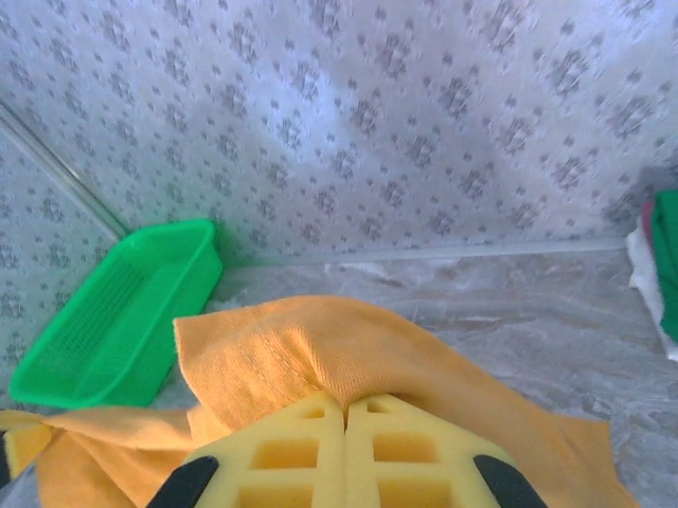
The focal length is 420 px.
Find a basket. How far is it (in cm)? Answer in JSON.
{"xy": [107, 351], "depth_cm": 76.5}
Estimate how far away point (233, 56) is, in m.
0.519
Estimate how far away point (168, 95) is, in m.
0.593
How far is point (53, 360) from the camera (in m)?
0.710
